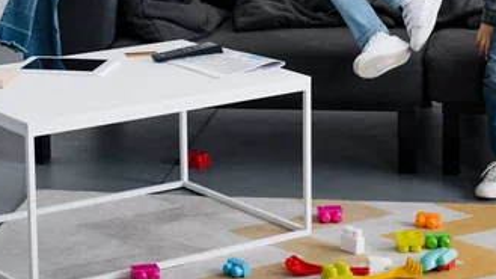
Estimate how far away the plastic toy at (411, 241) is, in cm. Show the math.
Opposite edges: (394, 240), (424, 240)
Real span across the view ≈ 6.9 cm
Apparent span = 424 - 394 = 30 px
Focal length ≈ 1360 px
Depth = focal length * real span / apparent span = 1360 * 6.9 / 30 = 312.8 cm
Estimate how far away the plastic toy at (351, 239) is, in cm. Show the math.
Opposite edges: (352, 226), (352, 254)
Real span across the view ≈ 6.5 cm
Apparent span = 254 - 226 = 28 px
Depth = focal length * real span / apparent span = 1360 * 6.5 / 28 = 315.7 cm
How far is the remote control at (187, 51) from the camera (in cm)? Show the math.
Opposite edges: (151, 57), (221, 46)
Real span across the view ≈ 17.9 cm
Apparent span = sqrt((221 - 151)^2 + (57 - 46)^2) = 71 px
Depth = focal length * real span / apparent span = 1360 * 17.9 / 71 = 342.9 cm
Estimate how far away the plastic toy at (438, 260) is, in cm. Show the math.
Opposite edges: (419, 261), (458, 256)
Real span across the view ≈ 8.8 cm
Apparent span = sqrt((458 - 419)^2 + (261 - 256)^2) = 39 px
Depth = focal length * real span / apparent span = 1360 * 8.8 / 39 = 306.9 cm
